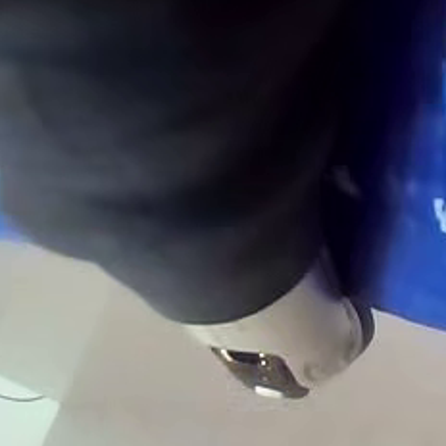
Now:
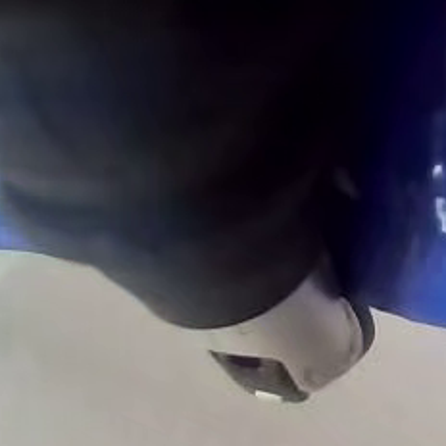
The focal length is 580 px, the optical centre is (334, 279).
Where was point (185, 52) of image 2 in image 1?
on the gripper
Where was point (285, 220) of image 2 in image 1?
on the gripper
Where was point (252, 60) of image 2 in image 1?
on the gripper
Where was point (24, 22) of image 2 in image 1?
on the gripper
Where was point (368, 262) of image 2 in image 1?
on the gripper
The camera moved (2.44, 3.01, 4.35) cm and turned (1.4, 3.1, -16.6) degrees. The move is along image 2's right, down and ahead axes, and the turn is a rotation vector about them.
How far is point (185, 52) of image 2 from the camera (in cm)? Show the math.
Match in image 1: it moves with the camera, so can't triangulate
Depth by eye ≈ 5.8 cm
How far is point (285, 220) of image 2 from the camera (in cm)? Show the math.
Match in image 1: it moves with the camera, so can't triangulate
Depth by eye ≈ 7.6 cm
